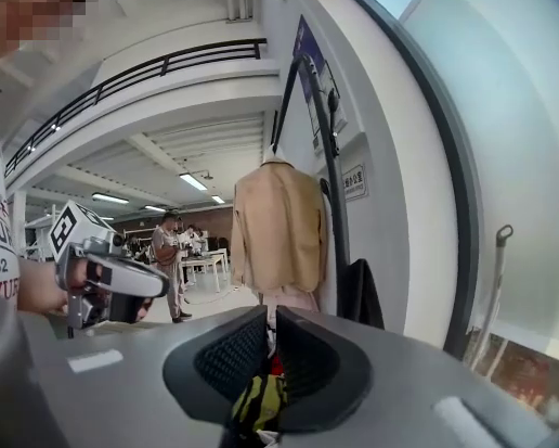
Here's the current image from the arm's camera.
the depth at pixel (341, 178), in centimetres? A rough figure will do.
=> 27 cm
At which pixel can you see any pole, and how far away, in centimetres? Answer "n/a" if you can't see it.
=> (333, 202), 28 cm
